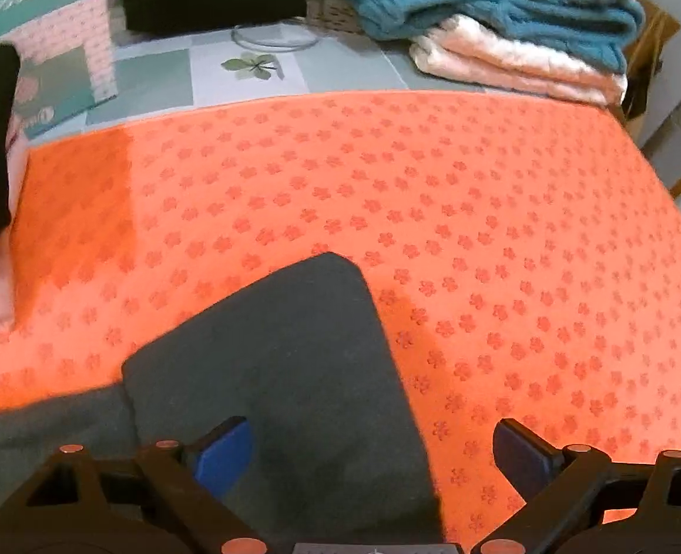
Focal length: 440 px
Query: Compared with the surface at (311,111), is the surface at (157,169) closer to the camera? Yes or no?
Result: yes
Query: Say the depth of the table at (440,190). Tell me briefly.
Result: Somewhere near 34.9 cm.
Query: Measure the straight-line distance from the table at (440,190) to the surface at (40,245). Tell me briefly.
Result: approx 30.7 cm
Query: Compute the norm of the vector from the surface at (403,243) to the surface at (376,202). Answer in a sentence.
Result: I get 4.1 cm.
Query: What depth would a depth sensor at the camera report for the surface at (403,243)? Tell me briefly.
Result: Depth: 30.9 cm.
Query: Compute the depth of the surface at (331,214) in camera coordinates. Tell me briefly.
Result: 31.1 cm, roughly.
